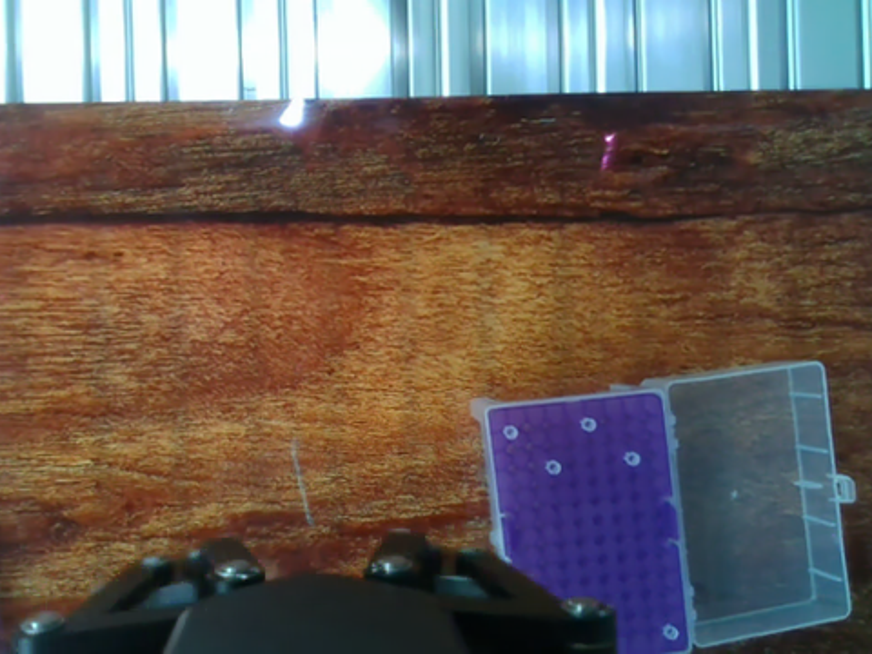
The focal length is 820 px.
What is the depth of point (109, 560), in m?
0.424
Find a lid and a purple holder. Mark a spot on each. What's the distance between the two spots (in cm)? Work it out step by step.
Lid: at (765, 491), depth ≈ 41.7 cm
Purple holder: at (587, 535), depth ≈ 37.6 cm
Offset across the image ≈ 10.3 cm
Depth offset = 41.7 − 37.6 = 4.1 cm
Straight-line distance = √(offset across the image² + depth offset²) = √(10.3² + 4.1²) = 11.1 cm
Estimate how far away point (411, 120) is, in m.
0.424
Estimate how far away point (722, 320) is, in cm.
42.4
